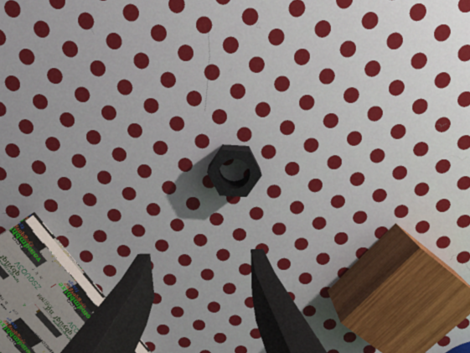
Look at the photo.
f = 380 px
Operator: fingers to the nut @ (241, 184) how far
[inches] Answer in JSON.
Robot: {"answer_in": 4.9}
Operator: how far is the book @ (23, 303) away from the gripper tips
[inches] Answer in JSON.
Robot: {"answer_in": 8.4}
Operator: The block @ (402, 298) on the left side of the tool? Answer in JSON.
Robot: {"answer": false}
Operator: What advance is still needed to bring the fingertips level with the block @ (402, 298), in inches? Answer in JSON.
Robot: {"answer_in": 3.7}
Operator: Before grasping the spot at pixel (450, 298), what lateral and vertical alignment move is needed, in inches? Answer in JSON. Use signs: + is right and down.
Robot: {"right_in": 6.3, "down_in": 2.9}
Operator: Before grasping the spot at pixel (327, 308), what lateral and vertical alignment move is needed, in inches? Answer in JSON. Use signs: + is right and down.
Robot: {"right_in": 3.6, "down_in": 4.4}
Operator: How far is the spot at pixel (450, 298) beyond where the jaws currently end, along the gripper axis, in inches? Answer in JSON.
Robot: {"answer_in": 3.6}
